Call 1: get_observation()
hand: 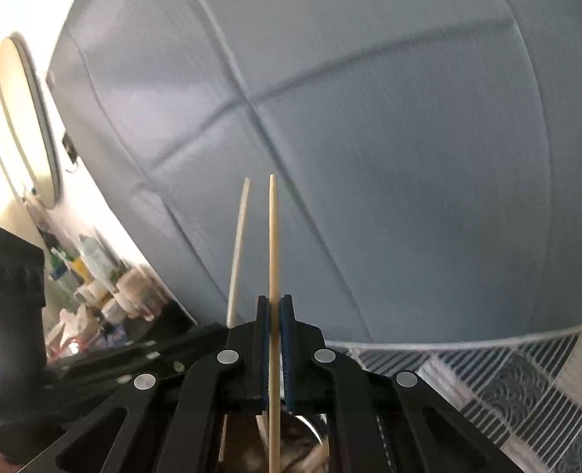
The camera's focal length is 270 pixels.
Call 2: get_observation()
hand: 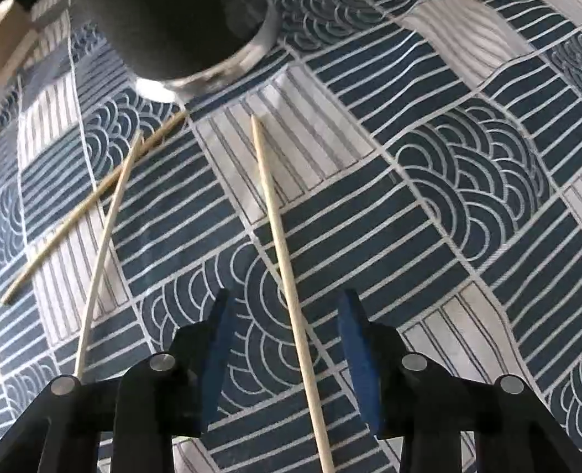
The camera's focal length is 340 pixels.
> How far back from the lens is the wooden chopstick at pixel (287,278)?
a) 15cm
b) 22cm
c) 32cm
a
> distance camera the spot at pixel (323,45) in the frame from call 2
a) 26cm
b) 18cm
b
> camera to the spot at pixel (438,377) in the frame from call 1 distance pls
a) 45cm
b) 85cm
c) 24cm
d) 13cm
c
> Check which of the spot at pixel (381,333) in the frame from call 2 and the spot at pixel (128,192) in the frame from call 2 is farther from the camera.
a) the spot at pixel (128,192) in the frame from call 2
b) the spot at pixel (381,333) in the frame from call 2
a
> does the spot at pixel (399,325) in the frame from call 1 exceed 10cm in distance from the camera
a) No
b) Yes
b
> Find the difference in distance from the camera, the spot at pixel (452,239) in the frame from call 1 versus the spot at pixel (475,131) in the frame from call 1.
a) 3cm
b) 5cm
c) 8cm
b
